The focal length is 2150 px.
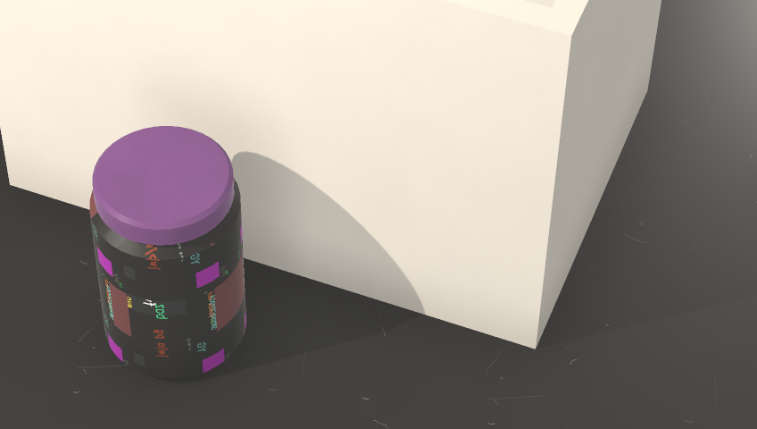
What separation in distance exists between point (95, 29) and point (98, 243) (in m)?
0.107

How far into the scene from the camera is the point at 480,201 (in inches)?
40.52

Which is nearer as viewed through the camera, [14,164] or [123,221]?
[123,221]

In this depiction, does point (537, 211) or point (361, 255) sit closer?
point (537, 211)

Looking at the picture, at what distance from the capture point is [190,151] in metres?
1.021

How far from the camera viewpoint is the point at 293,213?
1089 mm

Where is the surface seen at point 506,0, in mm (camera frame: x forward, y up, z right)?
(944, 94, 56)

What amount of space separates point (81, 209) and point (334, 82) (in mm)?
209

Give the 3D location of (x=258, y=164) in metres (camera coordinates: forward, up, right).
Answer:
(1.072, 0.025, -0.060)

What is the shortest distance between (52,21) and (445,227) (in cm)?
21.7

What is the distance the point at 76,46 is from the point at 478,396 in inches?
10.40

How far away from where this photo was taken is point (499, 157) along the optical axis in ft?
3.288

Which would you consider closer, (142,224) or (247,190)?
(142,224)

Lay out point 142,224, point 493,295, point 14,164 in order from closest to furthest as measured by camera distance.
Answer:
point 142,224 → point 493,295 → point 14,164

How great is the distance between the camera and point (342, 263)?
1103 millimetres

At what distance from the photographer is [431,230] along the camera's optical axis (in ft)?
3.471

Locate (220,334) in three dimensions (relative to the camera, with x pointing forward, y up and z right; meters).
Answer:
(1.061, -0.059, -0.078)

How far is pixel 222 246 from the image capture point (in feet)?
3.335

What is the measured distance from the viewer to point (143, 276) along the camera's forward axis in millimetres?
1014

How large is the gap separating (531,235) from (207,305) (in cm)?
16.0

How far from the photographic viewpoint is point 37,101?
1.102 meters

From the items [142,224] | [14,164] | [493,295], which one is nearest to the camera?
[142,224]

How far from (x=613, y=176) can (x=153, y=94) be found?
267mm
